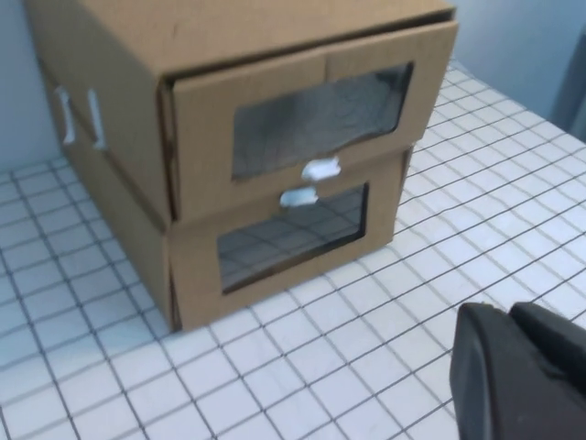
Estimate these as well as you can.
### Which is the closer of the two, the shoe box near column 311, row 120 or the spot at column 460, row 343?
spot at column 460, row 343

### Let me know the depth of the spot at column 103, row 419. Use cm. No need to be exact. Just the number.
48

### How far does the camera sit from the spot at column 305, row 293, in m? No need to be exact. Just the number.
0.59

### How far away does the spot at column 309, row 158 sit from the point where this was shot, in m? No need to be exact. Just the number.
0.48

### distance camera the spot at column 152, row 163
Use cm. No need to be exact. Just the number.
42

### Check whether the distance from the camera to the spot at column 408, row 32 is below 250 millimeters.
No.

